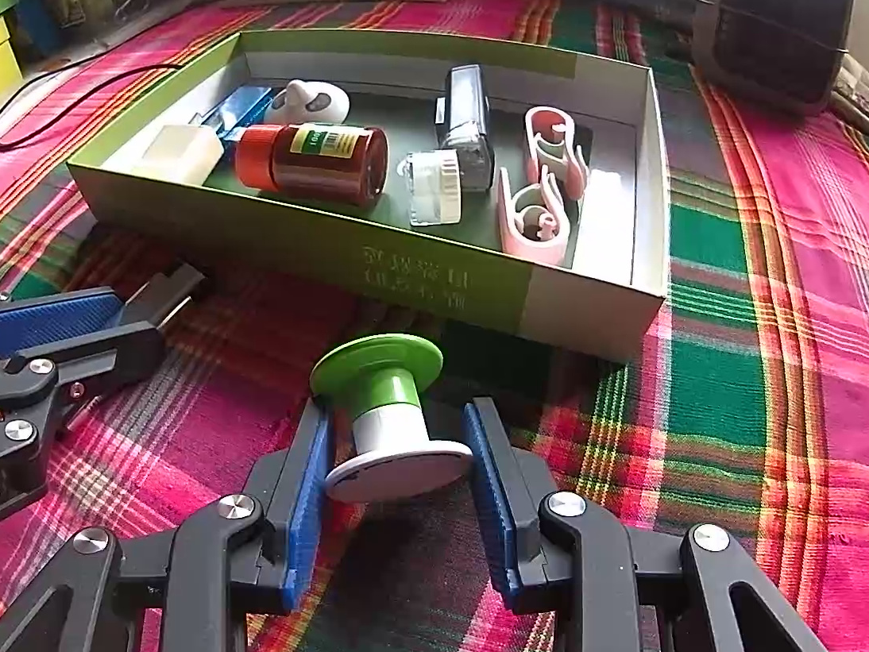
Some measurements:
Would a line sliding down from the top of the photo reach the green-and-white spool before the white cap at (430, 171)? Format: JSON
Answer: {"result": "no"}
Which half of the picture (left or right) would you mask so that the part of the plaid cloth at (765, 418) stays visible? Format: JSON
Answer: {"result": "left"}
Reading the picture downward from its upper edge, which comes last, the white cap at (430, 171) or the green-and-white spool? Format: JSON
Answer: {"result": "the green-and-white spool"}
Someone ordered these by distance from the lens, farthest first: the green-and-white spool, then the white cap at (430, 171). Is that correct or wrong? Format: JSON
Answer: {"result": "wrong"}
